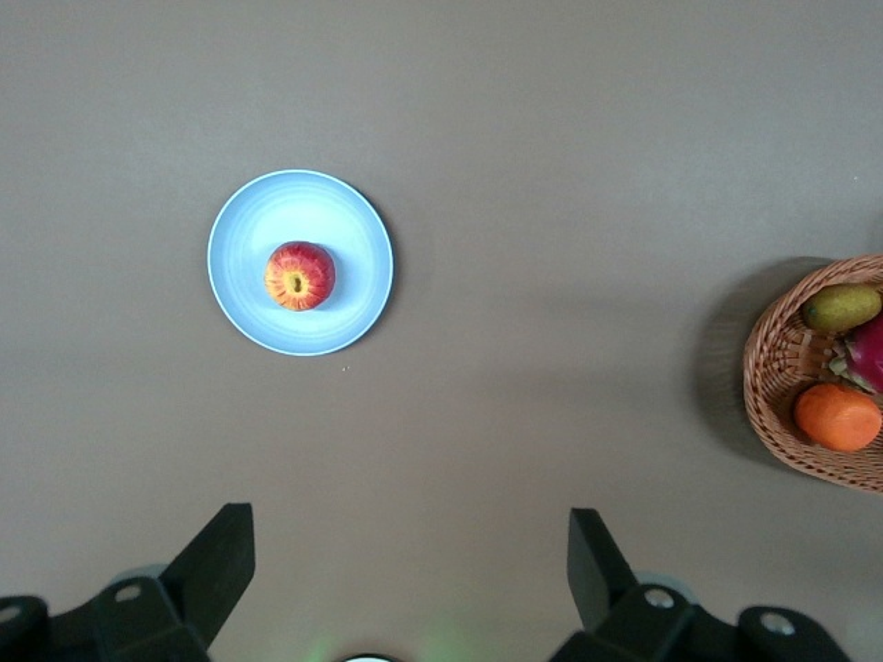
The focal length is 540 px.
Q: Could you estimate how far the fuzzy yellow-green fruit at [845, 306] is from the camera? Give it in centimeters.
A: 53.6 centimeters
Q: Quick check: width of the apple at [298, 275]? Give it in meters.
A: 0.068 meters
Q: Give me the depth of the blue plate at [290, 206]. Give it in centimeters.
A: 57.6 centimeters
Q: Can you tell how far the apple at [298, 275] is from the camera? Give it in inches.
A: 21.0 inches
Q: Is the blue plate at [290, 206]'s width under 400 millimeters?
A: Yep
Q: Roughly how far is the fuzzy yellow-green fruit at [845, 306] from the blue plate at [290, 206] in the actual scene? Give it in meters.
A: 0.583 meters
